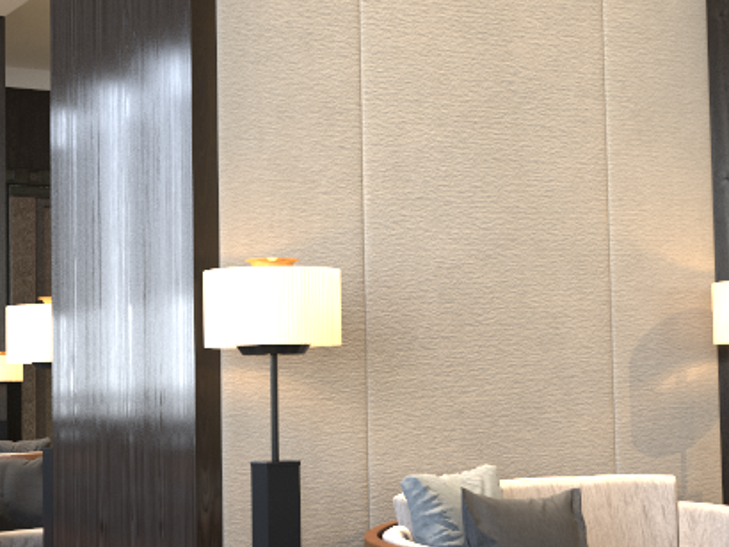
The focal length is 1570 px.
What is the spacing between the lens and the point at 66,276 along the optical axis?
5.54 meters

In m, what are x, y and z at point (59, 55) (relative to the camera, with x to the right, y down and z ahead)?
(-1.06, -0.76, 5.65)

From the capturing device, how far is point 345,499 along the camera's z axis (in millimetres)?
4787

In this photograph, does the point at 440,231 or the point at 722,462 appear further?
the point at 722,462

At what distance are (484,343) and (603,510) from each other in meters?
0.66

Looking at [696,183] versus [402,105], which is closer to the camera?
[402,105]

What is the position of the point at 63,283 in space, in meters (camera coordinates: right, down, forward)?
(-1.04, 0.03, 5.57)

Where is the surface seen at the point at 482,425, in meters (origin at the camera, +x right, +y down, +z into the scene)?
(0.38, 0.49, 5.04)

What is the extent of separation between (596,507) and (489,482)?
0.47m

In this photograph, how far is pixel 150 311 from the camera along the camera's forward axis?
15.9ft

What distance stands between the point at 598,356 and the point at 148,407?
151cm

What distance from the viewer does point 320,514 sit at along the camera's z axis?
474 centimetres

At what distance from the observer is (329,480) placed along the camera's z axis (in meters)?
4.76

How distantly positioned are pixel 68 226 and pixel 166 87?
95 cm

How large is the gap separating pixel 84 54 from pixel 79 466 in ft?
4.56

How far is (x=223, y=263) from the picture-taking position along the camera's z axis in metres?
4.65

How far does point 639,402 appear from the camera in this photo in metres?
5.36

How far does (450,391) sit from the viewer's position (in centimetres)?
499

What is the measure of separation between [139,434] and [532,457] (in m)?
1.26

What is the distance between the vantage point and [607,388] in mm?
5301
